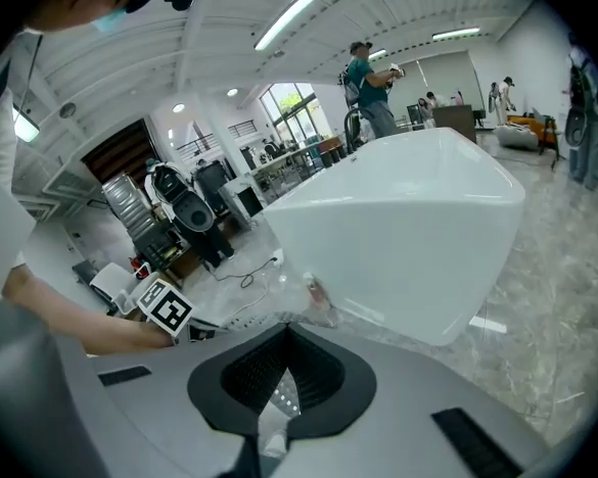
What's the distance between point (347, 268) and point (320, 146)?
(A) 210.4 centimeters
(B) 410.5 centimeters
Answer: B
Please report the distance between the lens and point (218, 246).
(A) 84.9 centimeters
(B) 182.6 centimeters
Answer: B
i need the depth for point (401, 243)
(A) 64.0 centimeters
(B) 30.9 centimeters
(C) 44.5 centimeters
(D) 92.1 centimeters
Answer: B
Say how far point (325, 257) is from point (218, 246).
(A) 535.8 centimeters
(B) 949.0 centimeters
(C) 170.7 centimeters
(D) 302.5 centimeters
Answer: C
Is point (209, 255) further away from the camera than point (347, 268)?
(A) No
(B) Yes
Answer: B
